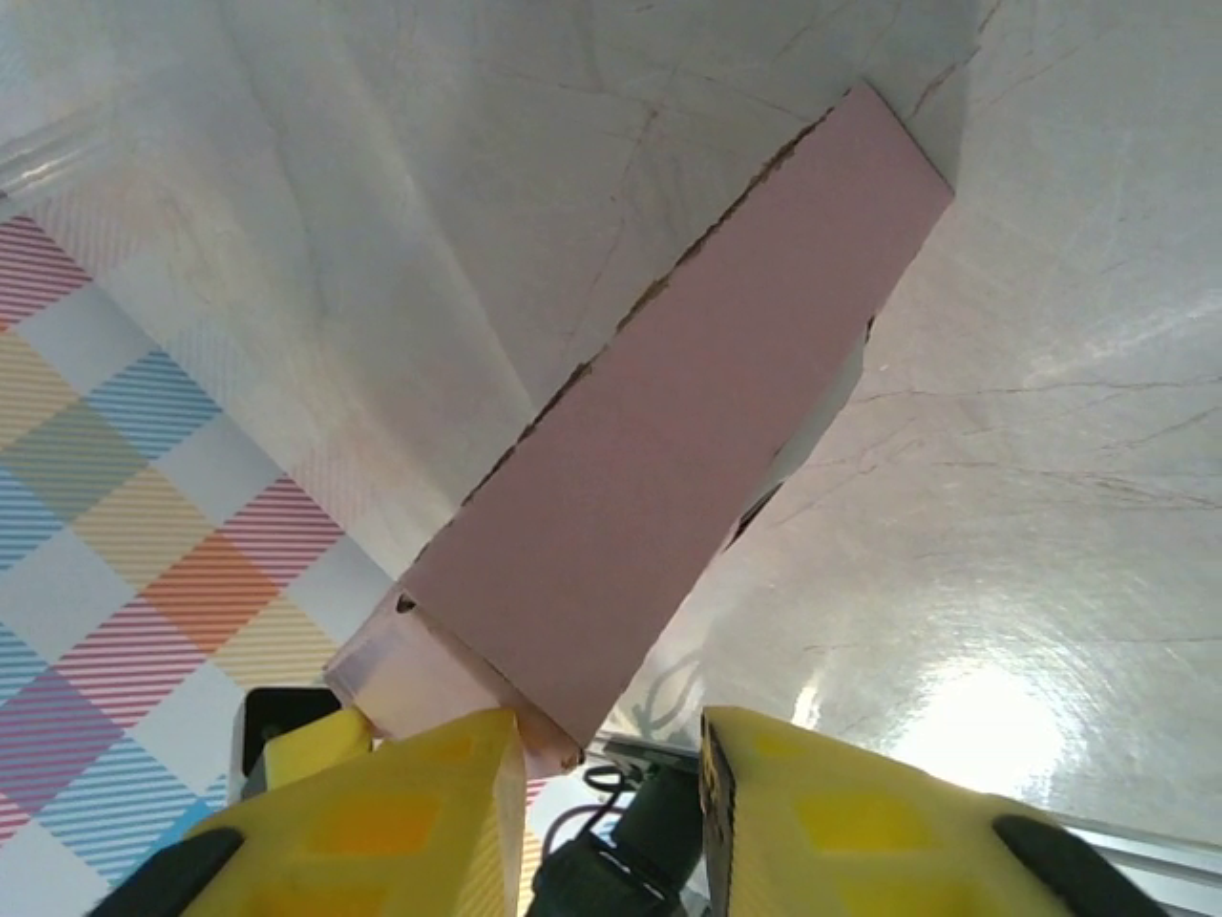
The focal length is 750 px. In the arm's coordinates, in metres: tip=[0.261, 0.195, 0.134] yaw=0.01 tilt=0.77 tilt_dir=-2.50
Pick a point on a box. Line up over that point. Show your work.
Box: pixel (669, 461)
Spot straight below the gripper: (982, 256)
Gap right in the image ≈ -0.015 m
Gap up in the image ≈ 0.012 m, ignoring height (the point only appears below the landing spot because of the viewpoint)
Image right, in the arm's axes = (cos(yaw), sin(yaw)) = (cos(0.01), sin(0.01)) = (1.000, 0.010)
Image up, in the arm's axes = (-sin(yaw), cos(yaw)) = (-0.010, 1.000)
Move = gap right × image right + gap up × image up = -0.015 × (1.000, 0.010) + 0.012 × (-0.010, 1.000) = (-0.015, 0.012) m
Target = tip + move = (0.261, 0.195) + (-0.015, 0.012) = (0.246, 0.207) m
Distance to move = √((-0.015)² + 0.012²) = 0.019 m
Lined up to begin with (within 0.02 m)? 0.019 < 0.02, so yes
